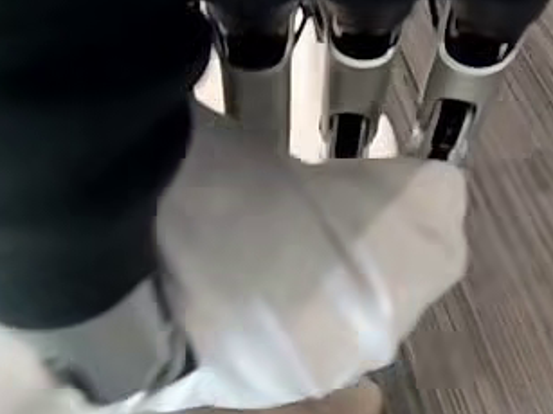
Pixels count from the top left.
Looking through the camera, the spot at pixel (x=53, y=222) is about 0.10 m away.
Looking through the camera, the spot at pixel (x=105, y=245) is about 0.10 m away.
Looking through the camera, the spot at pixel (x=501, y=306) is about 0.76 m away.
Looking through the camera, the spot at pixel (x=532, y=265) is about 0.79 m away.
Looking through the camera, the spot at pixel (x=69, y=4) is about 0.07 m away.
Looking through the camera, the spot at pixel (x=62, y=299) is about 0.11 m away.
